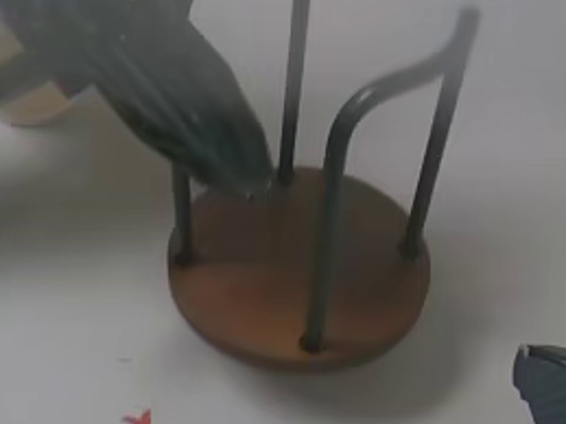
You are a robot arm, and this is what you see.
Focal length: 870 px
Q1. Estimate the camera's range to the surface at 213,394.
[A] 14 inches
[B] 9 inches
[C] 6 inches
[D] 21 inches
A1. A

Q2. From where this photo was taken, how far away is the surface at 1,165?
[A] 33 inches
[B] 16 inches
[C] 8 inches
[D] 4 inches
A2. B

Q3. Depth reading at the surface at 92,291?
[A] 30 inches
[B] 7 inches
[C] 15 inches
[D] 60 inches
A3. C

Q4. Check: the surface at 77,398 nearer than 29 inches to camera?
[A] No
[B] Yes
A4. B

Q5. Does the camera see the surface at 116,394 at a greater distance than the surface at 237,110?
[A] Yes
[B] No
A5. A

Q6. Depth estimate for the surface at 167,381, please.
[A] 30 inches
[B] 14 inches
A6. B

